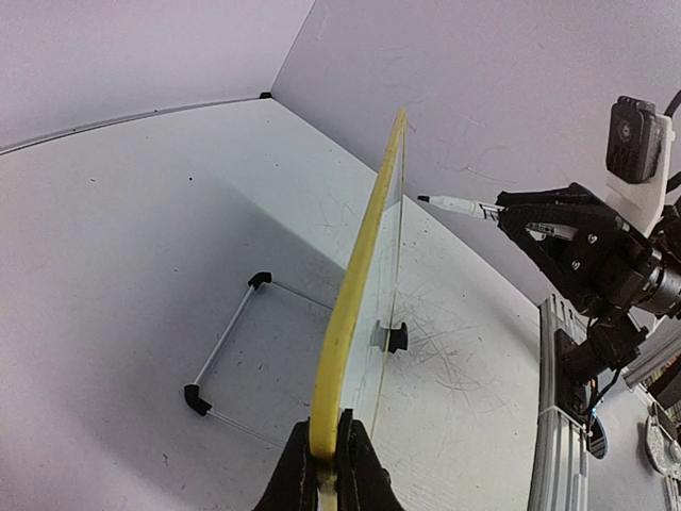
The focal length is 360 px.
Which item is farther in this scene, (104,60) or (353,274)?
(104,60)

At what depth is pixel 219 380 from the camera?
264 mm

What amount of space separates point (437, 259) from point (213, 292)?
366 millimetres

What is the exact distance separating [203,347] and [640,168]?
347 mm

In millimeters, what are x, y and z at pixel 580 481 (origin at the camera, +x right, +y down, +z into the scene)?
(323, 302, 325)

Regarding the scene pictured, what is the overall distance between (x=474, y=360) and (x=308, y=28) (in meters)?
0.694

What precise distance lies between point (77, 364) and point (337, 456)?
23.6 centimetres

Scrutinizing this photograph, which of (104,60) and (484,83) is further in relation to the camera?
(484,83)

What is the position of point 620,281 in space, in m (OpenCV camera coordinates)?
(0.184, 0.021, 0.179)

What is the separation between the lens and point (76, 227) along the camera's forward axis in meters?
0.289

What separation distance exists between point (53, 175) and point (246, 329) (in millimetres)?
278

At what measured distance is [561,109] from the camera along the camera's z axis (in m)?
0.507

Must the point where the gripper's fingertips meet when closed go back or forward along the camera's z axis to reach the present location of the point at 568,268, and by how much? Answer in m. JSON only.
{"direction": "forward", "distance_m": 0.111}

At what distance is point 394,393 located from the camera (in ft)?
1.096

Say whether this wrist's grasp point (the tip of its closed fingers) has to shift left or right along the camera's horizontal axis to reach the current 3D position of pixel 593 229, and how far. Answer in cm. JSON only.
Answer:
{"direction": "right", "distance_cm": 16.5}

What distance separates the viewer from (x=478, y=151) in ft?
1.997

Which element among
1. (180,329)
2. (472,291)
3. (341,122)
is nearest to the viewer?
(180,329)

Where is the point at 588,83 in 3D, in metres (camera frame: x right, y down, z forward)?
(0.438, -0.281, 0.465)

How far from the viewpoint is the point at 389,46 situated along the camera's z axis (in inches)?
24.00

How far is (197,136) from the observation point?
49.1 cm

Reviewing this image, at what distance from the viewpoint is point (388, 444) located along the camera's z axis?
0.288 metres

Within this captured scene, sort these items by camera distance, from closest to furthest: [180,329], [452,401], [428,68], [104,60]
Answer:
[180,329] → [452,401] → [104,60] → [428,68]

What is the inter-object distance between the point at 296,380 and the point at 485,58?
0.592 meters

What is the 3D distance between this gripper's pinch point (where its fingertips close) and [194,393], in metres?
0.191

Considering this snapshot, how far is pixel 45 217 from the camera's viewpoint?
0.904 ft

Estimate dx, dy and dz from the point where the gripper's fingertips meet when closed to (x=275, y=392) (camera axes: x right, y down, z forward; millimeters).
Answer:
(-47, 66, 187)

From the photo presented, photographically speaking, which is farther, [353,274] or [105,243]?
[105,243]
